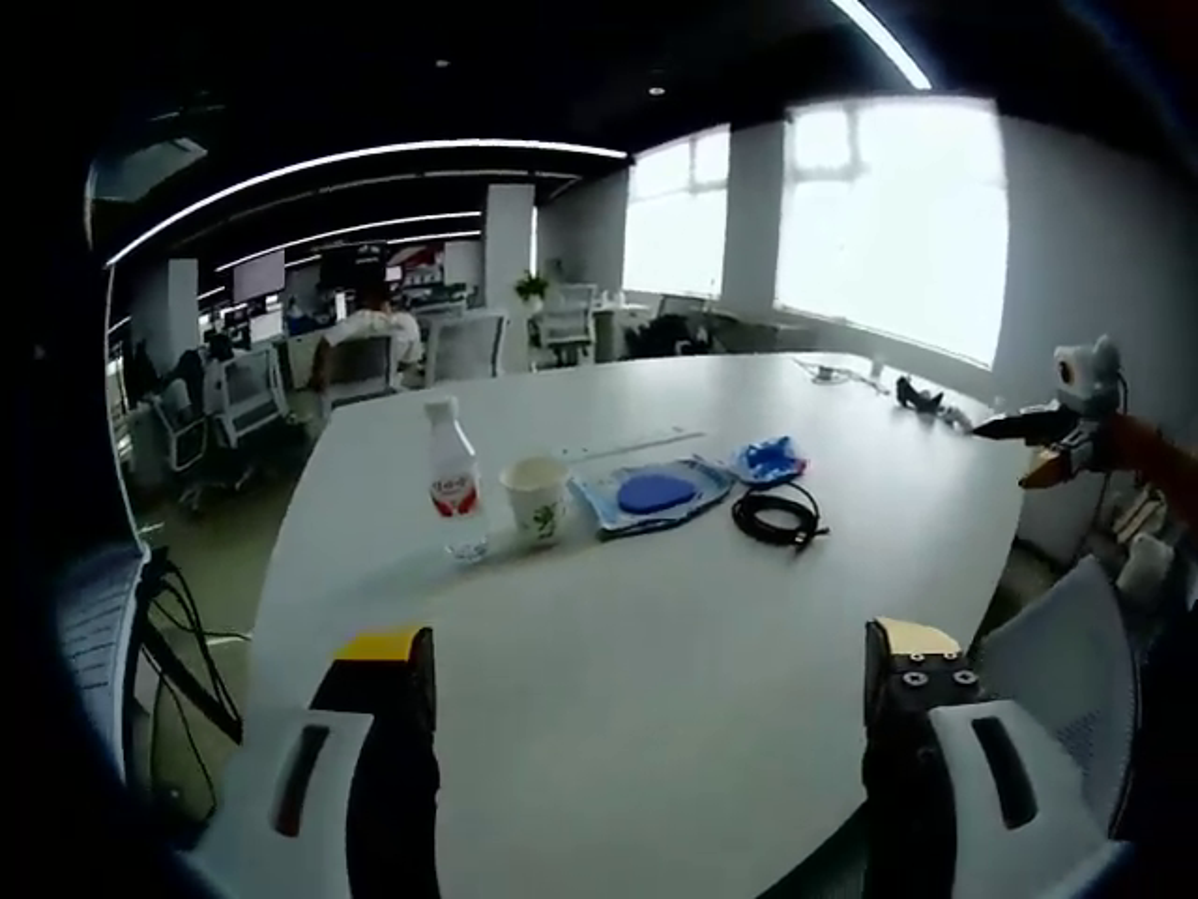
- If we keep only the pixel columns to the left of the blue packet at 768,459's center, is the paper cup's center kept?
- yes
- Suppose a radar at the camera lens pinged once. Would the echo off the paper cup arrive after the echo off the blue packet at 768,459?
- no
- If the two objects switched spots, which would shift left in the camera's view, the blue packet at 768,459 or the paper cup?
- the blue packet
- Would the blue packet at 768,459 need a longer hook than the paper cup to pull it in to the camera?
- yes
